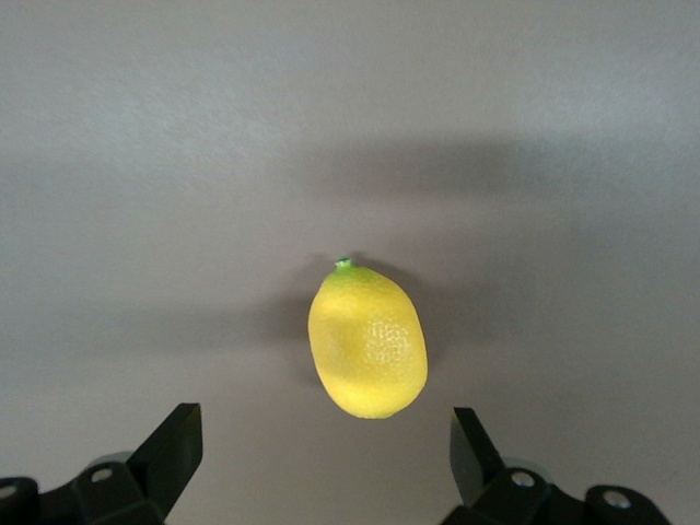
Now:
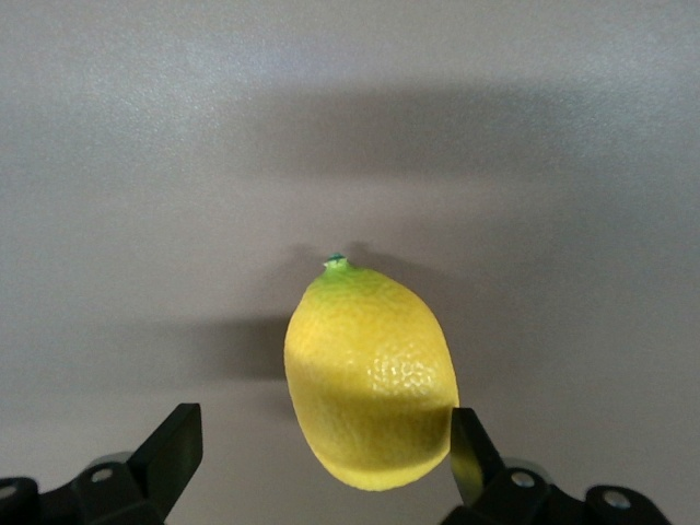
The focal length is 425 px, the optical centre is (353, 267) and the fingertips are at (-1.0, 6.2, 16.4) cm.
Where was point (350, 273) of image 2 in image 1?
[353, 269]
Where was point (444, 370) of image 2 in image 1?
[414, 331]
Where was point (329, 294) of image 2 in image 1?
[339, 282]
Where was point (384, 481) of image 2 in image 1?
[377, 409]
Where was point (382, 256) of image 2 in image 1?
[376, 260]
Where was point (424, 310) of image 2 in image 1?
[401, 293]
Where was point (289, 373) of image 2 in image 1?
[311, 335]
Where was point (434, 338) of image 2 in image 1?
[408, 310]
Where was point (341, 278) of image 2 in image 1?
[347, 272]
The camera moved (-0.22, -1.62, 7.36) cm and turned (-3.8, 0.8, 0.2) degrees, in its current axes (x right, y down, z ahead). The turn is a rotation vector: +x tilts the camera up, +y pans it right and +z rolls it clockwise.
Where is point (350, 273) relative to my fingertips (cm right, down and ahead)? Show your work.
In image 1: (353, 269)
Lens distortion: small
Without the rotation = (353, 269) rotated by (3.8, -0.8, -0.2) degrees = (347, 241)
Disparity in y = 241 - 273 = -32 px
Pixels from centre = 241 - 267 = -26 px
Depth = (focal length * move down - pixels from centre * move ahead) / disparity = (425 * (-1.62) - (-26) * 7.36) / (-32) = (-688.5 - (-191.36)) / (-32) = -497.14 / (-32) = 15.5 cm
Right of the camera = (x - centre x) * depth / focal length = (350 - 353) * 15.5 / 425 = -0.1 cm
Down from the camera = (y - centre y) * depth / focal length = (273 - 267) * 15.5 / 425 = 0.2 cm
Offset = (right, down, depth) - fingertips = (-0.1, 0.2, 15.5) - (-1.0, 6.2, 16.4) = (0.9, -6.0, -0.9) cm
If I closed now, would that point be between the fingertips? no
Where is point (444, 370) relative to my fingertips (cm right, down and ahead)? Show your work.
In image 1: (414, 331)
Lens distortion: small
Without the rotation = (414, 331) rotated by (3.8, -0.8, -0.2) degrees = (408, 302)
Disparity in y = 302 - 370 = -68 px
Pixels from centre = 302 - 267 = 35 px
Depth = (focal length * move down - pixels from centre * move ahead) / disparity = (425 * (-1.62) - 35 * 7.36) / (-68) = (-688.5 - 257.6) / (-68) = -946.1 / (-68) = 13.9 cm
Right of the camera = (x - centre x) * depth / focal length = (444 - 353) * 13.9 / 425 = 3.0 cm
Down from the camera = (y - centre y) * depth / focal length = (370 - 267) * 13.9 / 425 = 3.4 cm
Offset = (right, down, depth) - fingertips = (3.0, 3.4, 13.9) - (-1.0, 6.2, 16.4) = (4.0, -2.8, -2.5) cm
If I closed now, would that point be between the fingertips? no
